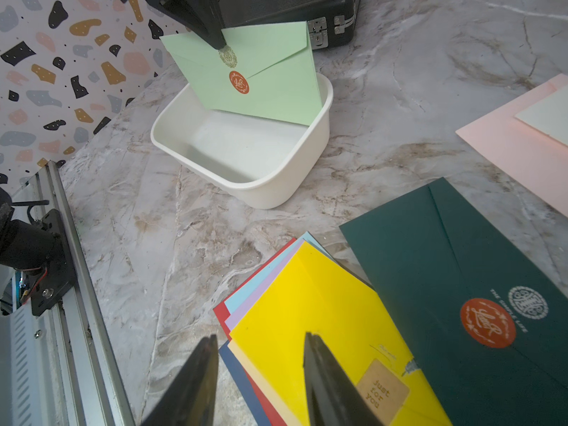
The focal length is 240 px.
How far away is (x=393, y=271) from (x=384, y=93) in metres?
0.219

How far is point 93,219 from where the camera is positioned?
1.241 feet

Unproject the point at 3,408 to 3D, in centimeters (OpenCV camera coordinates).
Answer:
(-33.9, 22.0, 25.6)

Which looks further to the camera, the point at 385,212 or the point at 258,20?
the point at 258,20

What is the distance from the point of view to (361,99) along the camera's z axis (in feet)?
1.071

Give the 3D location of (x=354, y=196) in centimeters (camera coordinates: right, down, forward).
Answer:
(7.4, -1.7, 26.4)

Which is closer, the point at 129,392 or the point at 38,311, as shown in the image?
the point at 129,392

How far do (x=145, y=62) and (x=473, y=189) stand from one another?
733mm

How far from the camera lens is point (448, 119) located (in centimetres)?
27.5

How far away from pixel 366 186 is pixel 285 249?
107 mm

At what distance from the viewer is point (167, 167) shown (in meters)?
0.382

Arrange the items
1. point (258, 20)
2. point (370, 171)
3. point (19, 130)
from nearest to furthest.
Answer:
point (370, 171), point (258, 20), point (19, 130)

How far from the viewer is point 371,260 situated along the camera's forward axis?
22.6cm

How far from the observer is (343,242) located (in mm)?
245

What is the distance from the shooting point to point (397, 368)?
7.18 inches

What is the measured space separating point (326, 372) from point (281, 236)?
0.635ft

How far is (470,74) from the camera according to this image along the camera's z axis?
0.295 meters
